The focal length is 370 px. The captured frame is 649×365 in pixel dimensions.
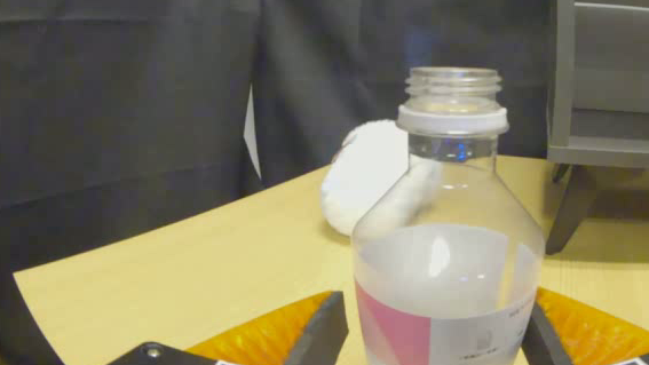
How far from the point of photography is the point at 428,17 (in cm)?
76.3

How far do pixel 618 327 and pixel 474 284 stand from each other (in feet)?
0.193

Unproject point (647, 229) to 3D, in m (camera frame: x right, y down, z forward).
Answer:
(0.398, 0.096, 0.334)

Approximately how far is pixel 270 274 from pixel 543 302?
0.317m

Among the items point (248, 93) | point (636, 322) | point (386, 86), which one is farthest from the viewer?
point (248, 93)

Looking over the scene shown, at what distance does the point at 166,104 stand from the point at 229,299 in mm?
662

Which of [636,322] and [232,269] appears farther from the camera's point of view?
[232,269]

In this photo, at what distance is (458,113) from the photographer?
0.323ft

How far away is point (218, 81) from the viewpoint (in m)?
0.930

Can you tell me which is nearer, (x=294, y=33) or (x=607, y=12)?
(x=607, y=12)

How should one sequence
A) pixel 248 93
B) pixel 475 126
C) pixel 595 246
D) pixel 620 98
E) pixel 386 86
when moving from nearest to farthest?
pixel 475 126
pixel 595 246
pixel 620 98
pixel 386 86
pixel 248 93

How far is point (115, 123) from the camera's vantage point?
29.49 inches

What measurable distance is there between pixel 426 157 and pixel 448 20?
800 mm

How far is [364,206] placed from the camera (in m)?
0.423

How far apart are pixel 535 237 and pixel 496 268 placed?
0.020 meters

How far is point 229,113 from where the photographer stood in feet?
3.231

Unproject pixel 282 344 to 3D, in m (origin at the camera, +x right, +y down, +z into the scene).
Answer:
(-0.019, 0.065, 0.119)

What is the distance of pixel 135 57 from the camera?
73.9 cm

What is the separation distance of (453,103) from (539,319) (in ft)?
0.313

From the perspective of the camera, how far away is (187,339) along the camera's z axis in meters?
0.286

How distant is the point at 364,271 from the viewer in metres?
0.118

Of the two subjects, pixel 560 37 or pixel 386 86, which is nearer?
pixel 560 37

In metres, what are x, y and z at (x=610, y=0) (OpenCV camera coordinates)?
(0.378, -0.272, 0.322)
